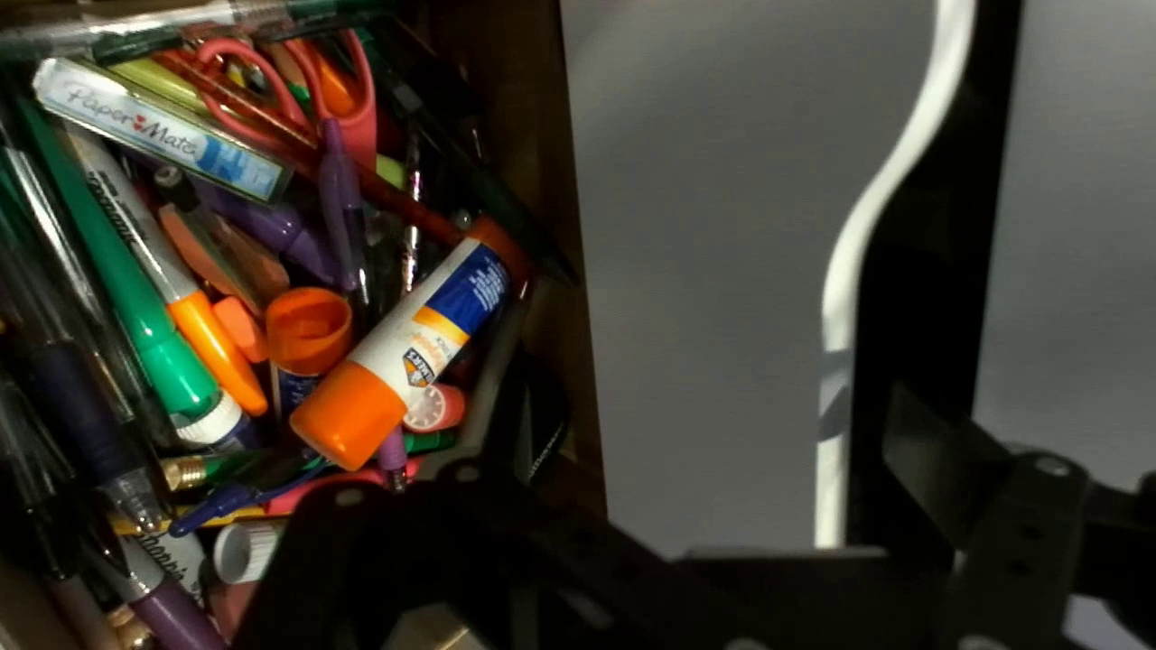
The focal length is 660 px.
Prompt: length the glue stick located at [343, 421] please
Report lengths in cm. Just the number.
Response: 9.9

Prompt: Give your best guess for how wide the glue stick located at [343, 421] is. Report lengths in cm. Just the number.
Response: 2.6

Prompt: Can you tell how far the glue stick located at [343, 421] is from the camera? Report lengths in cm. Just the number.
Response: 20.7

Prompt: In this picture, how far from the camera is the green pen located at [182, 380]? Report lengths in cm. Just the number.
Response: 21.8

